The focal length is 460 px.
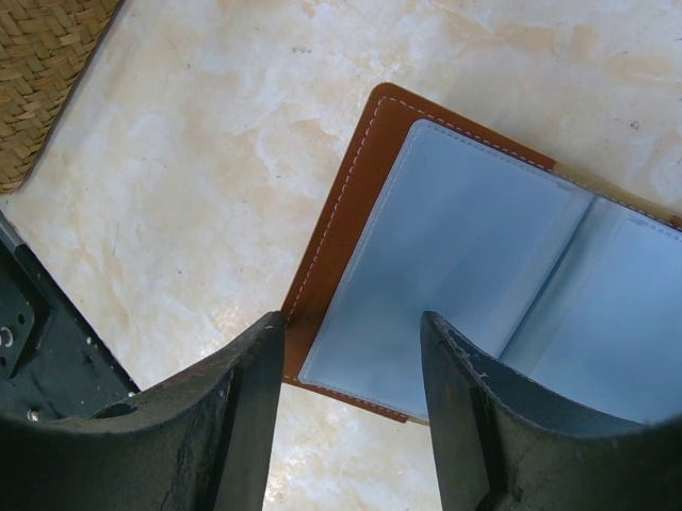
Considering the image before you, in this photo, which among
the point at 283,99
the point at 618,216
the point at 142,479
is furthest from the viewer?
the point at 283,99

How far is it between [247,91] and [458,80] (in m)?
0.093

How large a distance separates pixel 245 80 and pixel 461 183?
11.9 cm

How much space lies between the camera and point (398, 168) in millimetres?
131

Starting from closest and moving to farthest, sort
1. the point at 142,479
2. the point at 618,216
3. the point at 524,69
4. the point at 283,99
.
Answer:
the point at 142,479, the point at 618,216, the point at 524,69, the point at 283,99

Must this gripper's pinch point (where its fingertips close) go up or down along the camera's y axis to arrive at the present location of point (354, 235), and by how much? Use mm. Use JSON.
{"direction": "up", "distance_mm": 27}

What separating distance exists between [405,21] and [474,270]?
9.5cm

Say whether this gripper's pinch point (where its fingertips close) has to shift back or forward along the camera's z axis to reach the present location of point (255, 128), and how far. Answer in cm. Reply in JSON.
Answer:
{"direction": "forward", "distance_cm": 5.6}

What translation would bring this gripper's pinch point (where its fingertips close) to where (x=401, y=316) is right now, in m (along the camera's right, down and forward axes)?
(0.016, -0.002, -0.001)

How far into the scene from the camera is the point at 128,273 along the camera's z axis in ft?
0.845

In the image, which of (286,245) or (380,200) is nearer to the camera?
(380,200)

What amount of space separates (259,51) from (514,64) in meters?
0.106

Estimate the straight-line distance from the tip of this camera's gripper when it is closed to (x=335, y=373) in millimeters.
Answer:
21

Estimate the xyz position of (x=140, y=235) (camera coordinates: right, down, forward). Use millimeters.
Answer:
(-106, -10, 249)

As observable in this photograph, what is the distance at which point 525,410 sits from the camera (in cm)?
7.3

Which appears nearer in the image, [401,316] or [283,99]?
[401,316]

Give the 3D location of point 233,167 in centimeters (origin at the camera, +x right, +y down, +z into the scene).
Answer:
(-4.9, -4.0, 21.3)

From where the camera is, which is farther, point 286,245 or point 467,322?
point 286,245

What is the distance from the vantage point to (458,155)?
129 mm

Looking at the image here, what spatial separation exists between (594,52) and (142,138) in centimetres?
20.6

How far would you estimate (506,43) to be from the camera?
15.1cm

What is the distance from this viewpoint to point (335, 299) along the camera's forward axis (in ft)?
0.482

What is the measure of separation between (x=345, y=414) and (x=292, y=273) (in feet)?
0.218

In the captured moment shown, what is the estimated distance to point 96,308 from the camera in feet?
0.903

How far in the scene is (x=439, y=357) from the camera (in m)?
0.115

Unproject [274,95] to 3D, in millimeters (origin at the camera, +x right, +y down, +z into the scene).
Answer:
(-28, -68, 197)

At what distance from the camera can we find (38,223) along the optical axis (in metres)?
0.291
